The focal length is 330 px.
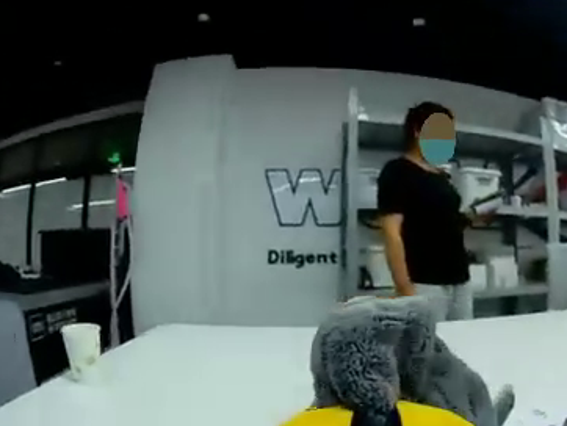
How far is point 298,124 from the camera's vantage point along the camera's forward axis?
106.06 inches

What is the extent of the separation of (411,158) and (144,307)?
212.5cm

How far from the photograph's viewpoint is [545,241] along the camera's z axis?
7.584ft

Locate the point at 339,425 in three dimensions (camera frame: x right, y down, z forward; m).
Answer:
(0.013, 0.061, 0.081)

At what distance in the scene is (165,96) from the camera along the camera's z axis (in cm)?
259.2

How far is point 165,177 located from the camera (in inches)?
98.07

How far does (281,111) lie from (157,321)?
1.911 meters

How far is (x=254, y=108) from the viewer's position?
8.929 feet

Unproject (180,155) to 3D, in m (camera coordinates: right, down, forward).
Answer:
(-0.819, -0.453, 2.511)

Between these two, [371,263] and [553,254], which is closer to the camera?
[553,254]

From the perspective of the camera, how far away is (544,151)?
1.918m

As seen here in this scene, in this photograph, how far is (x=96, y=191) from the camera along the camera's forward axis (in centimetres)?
320.6

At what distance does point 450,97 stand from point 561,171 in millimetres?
1307

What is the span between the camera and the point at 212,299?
7.736 ft

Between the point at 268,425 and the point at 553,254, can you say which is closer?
the point at 268,425

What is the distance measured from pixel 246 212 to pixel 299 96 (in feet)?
3.480

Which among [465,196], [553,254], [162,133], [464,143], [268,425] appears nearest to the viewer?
[268,425]

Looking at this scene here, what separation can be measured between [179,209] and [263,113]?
1.021 meters

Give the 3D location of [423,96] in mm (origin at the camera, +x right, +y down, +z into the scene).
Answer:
(1184, -1085, 2673)

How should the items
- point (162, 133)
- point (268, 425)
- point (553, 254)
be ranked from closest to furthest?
point (268, 425) → point (553, 254) → point (162, 133)

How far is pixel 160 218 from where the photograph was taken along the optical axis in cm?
244.4

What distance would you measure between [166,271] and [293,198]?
3.701 ft
